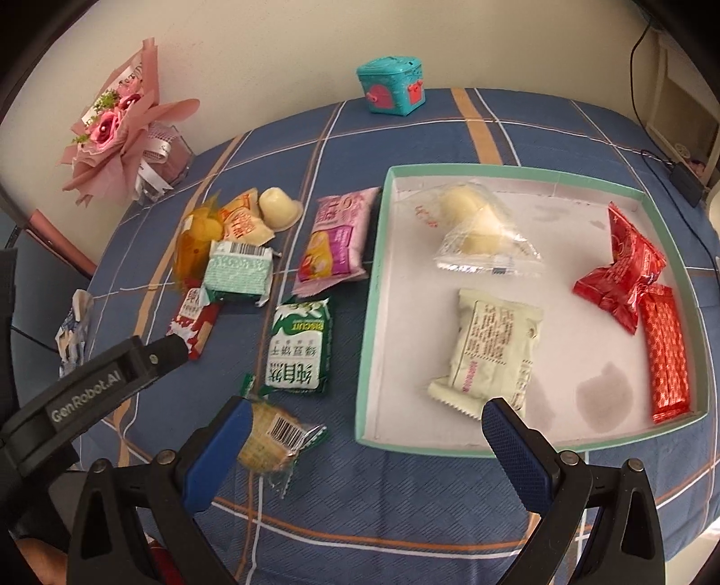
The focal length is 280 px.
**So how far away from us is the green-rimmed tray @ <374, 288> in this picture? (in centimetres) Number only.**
18.5

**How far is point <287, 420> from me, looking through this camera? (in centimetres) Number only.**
17.2

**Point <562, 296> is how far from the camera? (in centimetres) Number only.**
17.3

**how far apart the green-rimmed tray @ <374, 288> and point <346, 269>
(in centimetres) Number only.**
2.7

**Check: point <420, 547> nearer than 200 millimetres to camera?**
Yes

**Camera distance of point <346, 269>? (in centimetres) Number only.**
19.6

